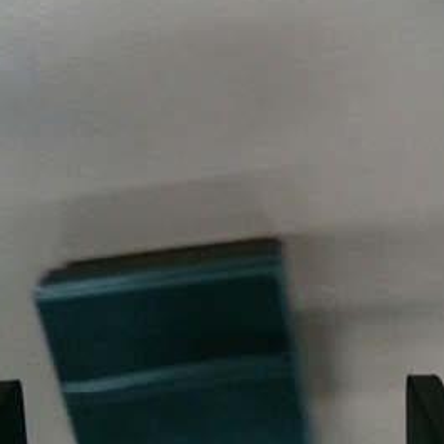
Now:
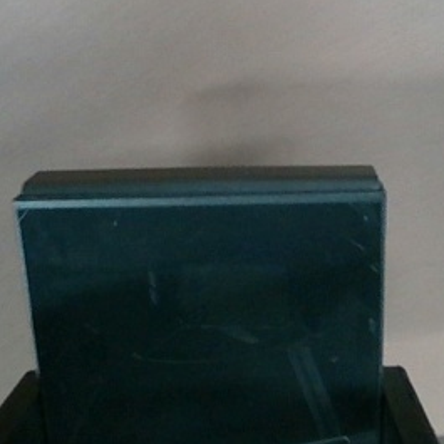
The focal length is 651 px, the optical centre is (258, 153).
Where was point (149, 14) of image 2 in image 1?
out of view
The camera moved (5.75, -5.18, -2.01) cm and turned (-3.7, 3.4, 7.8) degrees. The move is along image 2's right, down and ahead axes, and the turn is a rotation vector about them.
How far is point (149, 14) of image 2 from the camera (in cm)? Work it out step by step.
Match in image 1: out of view, so can't triangulate
Depth ≈ 17.1 cm
